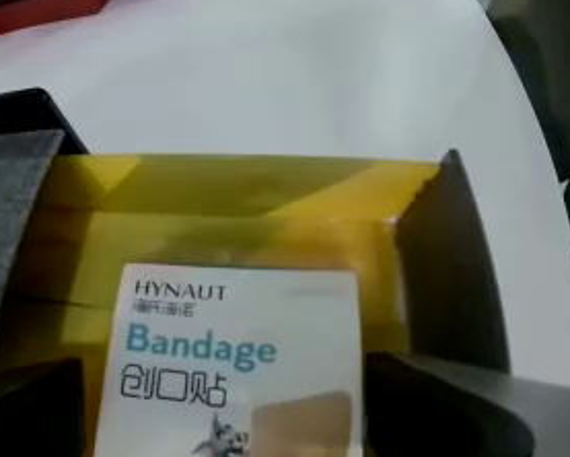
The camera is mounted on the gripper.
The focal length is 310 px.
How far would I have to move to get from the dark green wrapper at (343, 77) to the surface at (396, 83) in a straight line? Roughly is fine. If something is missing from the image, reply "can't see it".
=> can't see it
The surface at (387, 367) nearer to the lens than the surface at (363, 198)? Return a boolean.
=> true
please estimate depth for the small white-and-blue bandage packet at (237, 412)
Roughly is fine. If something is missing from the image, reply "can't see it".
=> 9 centimeters
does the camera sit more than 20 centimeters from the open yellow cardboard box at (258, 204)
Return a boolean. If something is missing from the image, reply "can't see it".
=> false
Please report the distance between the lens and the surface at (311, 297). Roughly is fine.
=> 11 centimeters
